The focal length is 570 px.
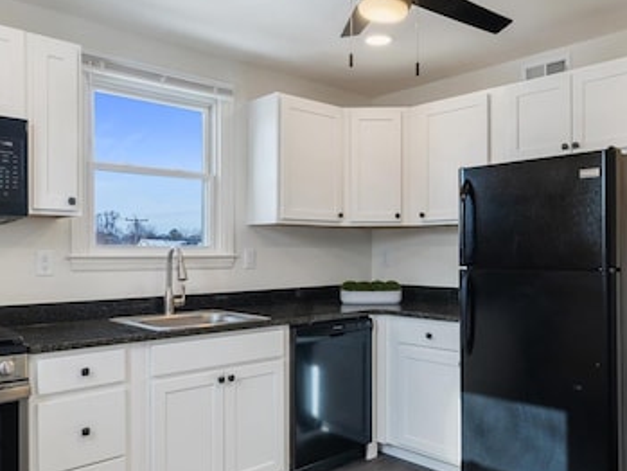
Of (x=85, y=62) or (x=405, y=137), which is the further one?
(x=405, y=137)

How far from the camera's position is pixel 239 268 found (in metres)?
3.70

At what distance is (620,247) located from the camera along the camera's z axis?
238 centimetres

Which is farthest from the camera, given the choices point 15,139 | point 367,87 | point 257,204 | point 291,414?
point 367,87

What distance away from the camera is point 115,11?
2.99m

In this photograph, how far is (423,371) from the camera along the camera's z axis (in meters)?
3.27

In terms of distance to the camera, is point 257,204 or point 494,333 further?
point 257,204

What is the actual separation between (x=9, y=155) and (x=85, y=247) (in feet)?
2.33

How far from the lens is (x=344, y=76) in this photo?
4046mm

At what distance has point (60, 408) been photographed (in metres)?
2.28

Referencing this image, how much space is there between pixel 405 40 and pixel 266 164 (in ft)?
3.61

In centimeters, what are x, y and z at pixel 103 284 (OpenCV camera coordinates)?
(-111, 27, 309)

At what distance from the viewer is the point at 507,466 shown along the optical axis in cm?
269

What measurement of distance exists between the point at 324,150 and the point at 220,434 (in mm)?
1884

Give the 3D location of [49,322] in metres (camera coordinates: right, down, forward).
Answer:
(-1.30, 0.44, 2.87)

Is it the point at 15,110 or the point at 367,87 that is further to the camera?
the point at 367,87

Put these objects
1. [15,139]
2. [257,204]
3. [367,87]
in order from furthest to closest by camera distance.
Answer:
[367,87] → [257,204] → [15,139]

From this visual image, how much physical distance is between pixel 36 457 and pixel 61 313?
34.2 inches

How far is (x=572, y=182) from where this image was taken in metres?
2.47

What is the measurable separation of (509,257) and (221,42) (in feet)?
6.64

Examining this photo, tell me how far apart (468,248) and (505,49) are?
1370mm

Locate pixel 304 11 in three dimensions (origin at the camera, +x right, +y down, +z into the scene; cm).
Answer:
(-4, -112, 293)

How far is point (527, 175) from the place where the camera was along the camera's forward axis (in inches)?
104
